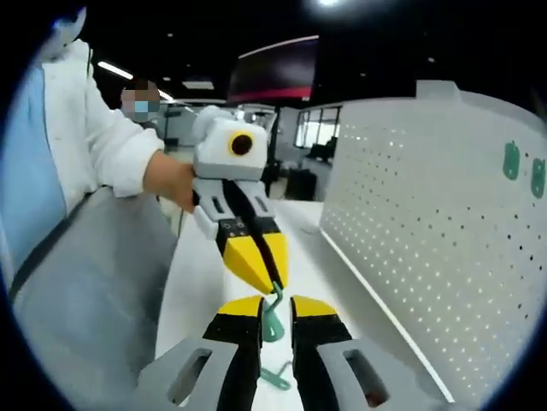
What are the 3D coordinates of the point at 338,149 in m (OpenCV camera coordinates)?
(0.164, -0.166, 0.444)

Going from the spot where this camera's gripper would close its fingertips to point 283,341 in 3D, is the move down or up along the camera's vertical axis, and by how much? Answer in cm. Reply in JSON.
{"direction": "down", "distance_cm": 12.3}

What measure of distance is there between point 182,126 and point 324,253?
547.9cm

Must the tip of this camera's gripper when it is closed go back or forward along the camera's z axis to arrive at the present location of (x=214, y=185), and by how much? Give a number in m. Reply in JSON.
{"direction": "forward", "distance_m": 0.048}

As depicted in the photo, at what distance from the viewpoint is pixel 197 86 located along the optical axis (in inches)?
159.90

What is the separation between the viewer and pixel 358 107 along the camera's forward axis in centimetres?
34.7

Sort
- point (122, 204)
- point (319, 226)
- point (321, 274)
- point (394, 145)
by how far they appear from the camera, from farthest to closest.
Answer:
1. point (319, 226)
2. point (321, 274)
3. point (394, 145)
4. point (122, 204)

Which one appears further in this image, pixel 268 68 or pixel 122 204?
pixel 268 68

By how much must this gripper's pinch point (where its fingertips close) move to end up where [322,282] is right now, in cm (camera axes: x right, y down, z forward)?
(7.9, 8.3, 20.3)

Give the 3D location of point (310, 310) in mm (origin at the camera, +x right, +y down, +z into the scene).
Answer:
(18, 53, 86)

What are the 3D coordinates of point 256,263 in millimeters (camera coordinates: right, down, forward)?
(-14, 37, 126)

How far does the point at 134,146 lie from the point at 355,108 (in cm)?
46.3

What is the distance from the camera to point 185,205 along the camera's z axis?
8.92 inches

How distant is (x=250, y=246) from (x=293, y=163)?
4.594 m

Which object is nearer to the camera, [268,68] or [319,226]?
[319,226]

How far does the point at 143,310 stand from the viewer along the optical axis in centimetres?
18.8

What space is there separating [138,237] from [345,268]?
0.429 metres

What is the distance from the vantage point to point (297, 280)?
0.329 metres

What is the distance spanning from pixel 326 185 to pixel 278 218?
199.2cm

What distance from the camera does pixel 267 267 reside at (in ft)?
0.451

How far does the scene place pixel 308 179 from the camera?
260.1 cm

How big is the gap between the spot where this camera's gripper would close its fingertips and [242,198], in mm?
107

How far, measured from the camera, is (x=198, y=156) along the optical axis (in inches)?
6.46

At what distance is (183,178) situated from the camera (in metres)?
0.217

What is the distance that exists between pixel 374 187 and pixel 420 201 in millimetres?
114

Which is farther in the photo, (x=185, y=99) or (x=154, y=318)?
(x=185, y=99)

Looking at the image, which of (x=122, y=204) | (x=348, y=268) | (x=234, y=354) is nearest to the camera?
(x=234, y=354)
